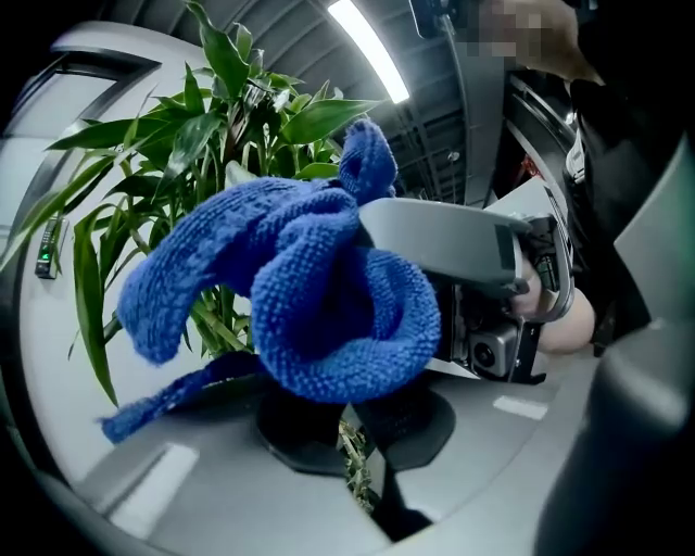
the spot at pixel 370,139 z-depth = 7.1 cm
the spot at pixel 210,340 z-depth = 21.5 cm
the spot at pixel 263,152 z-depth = 23.2 cm
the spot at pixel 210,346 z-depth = 21.5 cm
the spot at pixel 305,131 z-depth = 22.0 cm
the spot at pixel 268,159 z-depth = 24.3 cm
